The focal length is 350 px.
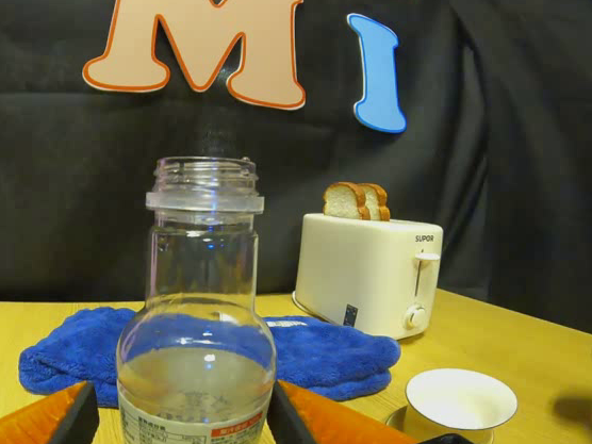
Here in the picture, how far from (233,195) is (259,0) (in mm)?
542

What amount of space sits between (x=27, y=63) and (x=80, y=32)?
0.09 m

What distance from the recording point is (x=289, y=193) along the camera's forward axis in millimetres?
555

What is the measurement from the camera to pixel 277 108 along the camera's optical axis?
20.23 inches

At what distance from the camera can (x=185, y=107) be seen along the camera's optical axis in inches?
17.14

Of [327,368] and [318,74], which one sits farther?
[318,74]

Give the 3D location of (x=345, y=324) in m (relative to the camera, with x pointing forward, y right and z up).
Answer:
(0.411, 0.069, -0.142)

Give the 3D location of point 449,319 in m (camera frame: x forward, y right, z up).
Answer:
(0.515, 0.273, -0.173)

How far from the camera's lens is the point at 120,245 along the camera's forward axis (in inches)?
16.65

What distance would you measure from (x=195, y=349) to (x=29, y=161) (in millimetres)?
419

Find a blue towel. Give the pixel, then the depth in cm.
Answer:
[334, 351], 30.7 cm

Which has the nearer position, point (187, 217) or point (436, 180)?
point (187, 217)

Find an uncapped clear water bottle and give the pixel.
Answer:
(196,363)

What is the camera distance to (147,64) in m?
0.39

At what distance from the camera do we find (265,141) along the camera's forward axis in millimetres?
515

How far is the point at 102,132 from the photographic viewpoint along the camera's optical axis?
15.04 inches

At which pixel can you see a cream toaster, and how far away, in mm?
[368,272], 391 mm

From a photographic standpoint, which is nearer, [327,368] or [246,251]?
[246,251]

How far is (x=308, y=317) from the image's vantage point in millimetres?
433

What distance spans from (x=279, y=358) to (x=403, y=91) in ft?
2.16
